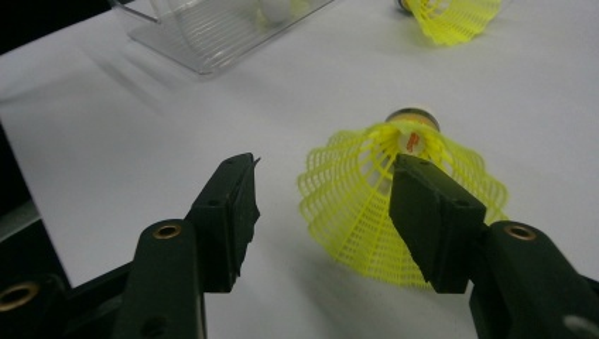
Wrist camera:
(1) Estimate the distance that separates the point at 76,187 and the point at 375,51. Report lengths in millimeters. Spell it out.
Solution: Two hundred ten millimetres
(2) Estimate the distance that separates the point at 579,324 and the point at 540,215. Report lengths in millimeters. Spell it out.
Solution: Ninety-nine millimetres
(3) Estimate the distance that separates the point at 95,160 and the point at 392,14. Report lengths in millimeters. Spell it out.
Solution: Two hundred forty-eight millimetres
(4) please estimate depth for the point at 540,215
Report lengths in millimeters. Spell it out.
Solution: One hundred twenty-four millimetres
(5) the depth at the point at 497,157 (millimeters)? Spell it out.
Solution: One hundred forty-six millimetres
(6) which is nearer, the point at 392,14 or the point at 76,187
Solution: The point at 76,187
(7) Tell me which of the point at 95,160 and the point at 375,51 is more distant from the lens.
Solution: The point at 375,51
